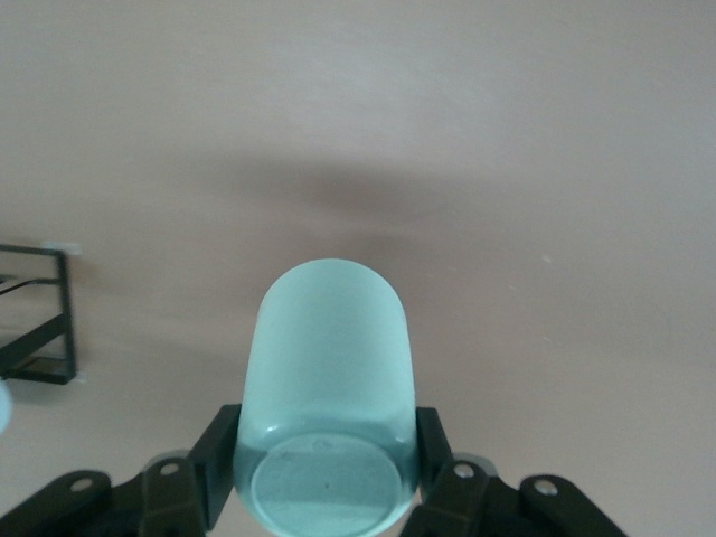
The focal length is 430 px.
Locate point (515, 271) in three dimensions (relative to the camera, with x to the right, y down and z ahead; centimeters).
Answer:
(13.9, 0.1, 39.1)

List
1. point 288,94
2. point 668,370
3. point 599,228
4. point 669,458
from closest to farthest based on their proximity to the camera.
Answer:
point 288,94, point 599,228, point 668,370, point 669,458

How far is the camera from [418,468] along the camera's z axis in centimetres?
13.3

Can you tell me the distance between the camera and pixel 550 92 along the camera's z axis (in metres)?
0.344

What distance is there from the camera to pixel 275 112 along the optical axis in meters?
0.349

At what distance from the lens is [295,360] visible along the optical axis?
13.9 cm

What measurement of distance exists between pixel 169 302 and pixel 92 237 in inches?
3.41

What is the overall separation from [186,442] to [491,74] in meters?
0.453

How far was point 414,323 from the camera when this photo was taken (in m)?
0.406

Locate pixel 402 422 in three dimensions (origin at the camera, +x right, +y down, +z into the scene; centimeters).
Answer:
(1.2, 4.5, 12.9)

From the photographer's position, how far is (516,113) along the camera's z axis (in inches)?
13.74

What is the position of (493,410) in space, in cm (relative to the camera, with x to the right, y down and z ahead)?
(13.5, 14.1, 43.6)

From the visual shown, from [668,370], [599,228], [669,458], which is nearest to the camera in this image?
[599,228]

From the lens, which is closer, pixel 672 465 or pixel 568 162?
pixel 568 162

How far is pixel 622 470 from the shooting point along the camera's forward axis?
461mm

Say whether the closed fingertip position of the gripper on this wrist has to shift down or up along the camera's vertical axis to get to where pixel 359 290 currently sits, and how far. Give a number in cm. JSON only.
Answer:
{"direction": "up", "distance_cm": 5.1}

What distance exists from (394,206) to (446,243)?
5.7 cm

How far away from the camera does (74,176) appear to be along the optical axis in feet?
1.192

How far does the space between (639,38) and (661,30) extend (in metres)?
0.017

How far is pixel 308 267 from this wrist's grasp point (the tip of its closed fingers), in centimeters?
6.8

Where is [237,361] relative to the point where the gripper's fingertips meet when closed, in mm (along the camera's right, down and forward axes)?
(-108, 29, 255)

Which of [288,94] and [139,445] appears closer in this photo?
[288,94]

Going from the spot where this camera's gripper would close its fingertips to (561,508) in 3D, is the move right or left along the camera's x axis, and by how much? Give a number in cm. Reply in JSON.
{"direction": "right", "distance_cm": 5.6}

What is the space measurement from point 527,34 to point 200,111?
10.39 inches

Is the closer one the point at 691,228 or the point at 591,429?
the point at 691,228

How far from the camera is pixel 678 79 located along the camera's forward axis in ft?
1.120

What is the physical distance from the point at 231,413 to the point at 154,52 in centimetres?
31.1
